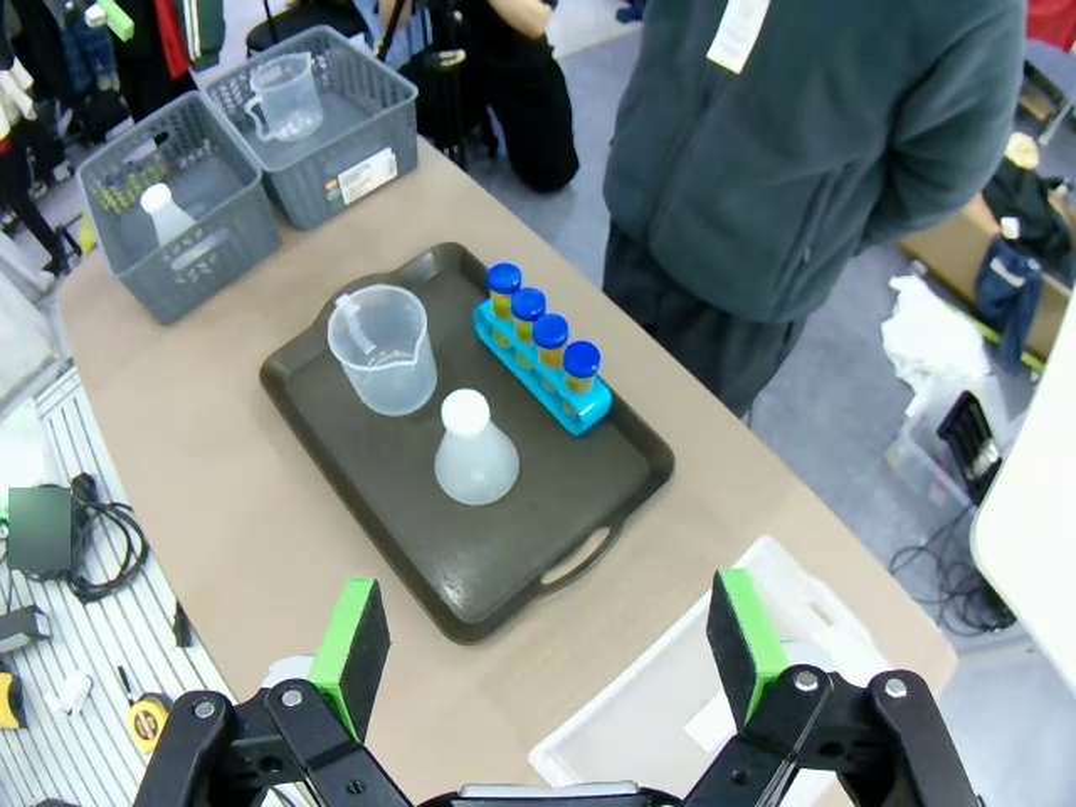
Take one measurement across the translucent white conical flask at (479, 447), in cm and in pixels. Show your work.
Physical size ≈ 7.3 cm
Edges: (439, 447), (515, 447)
Size in the image = 515 − 439 = 76 px
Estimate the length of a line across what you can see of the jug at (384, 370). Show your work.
Physical size ≈ 13.6 cm
Edges: (369, 286), (393, 416)
Size in the image = √((393 − 369)² + (416 − 286)²) = 132 px
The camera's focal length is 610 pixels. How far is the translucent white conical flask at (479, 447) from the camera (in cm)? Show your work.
Distance from the camera = focal length × physical size ÷ size in the image = 610 × 7.3 ÷ 76 = 58.6 cm
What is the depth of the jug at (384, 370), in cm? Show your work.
Distance from the camera = focal length × physical size ÷ size in the image = 610 × 13.6 ÷ 132 = 62.8 cm
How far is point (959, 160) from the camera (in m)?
0.447
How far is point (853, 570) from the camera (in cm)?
57.8
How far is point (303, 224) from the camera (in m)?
0.742
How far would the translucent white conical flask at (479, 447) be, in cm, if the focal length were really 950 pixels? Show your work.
Distance from the camera = focal length × physical size ÷ size in the image = 950 × 7.3 ÷ 76 = 91.2 cm
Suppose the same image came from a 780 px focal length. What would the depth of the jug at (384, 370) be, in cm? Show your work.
Distance from the camera = focal length × physical size ÷ size in the image = 780 × 13.6 ÷ 132 = 80.4 cm
